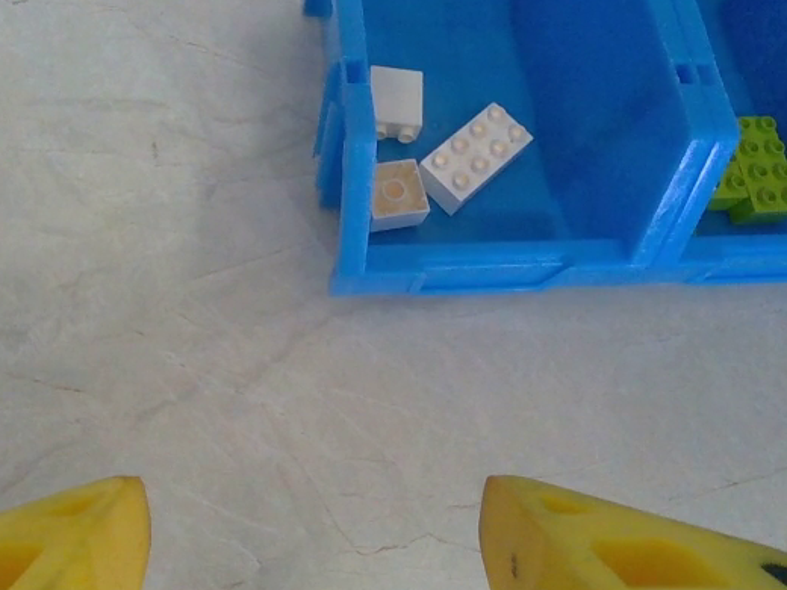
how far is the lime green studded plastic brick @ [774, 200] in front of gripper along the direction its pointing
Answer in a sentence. Counting only the direction the gripper points, the lime green studded plastic brick @ [774, 200] is ahead of the jaw tips by 0.255 meters.
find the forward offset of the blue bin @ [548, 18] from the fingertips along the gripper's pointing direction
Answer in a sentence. The along-axis distance from the fingertips to the blue bin @ [548, 18] works out to 0.314 meters.
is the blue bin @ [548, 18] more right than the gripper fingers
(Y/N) Y
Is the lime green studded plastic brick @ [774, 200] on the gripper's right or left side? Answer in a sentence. With the gripper as reference, the lime green studded plastic brick @ [774, 200] sits to the right.
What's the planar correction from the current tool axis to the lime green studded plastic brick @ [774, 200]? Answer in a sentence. In gripper coordinates, pointing the fingers straight at the lime green studded plastic brick @ [774, 200] calls for a shift of 0.266 meters right and 0.032 meters down.
